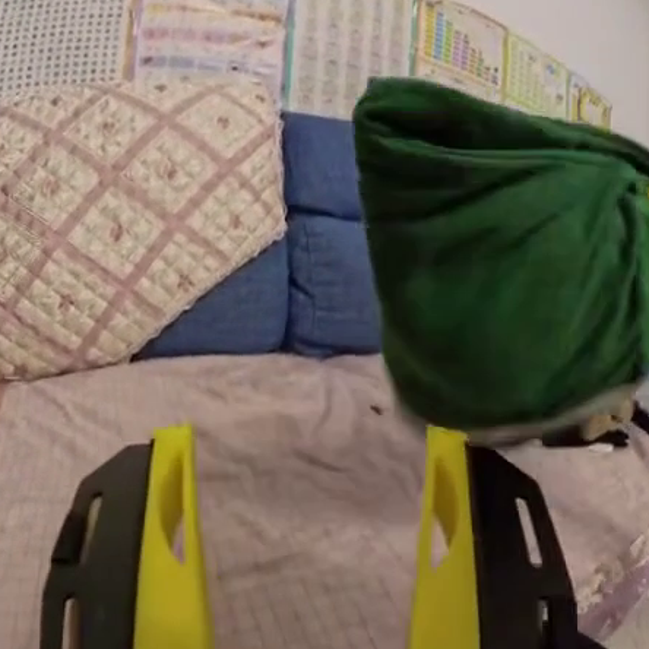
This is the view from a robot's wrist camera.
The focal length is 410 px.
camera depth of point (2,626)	269 mm
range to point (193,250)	970 mm
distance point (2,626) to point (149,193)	914 mm
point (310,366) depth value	1091 mm
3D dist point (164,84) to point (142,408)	878 mm
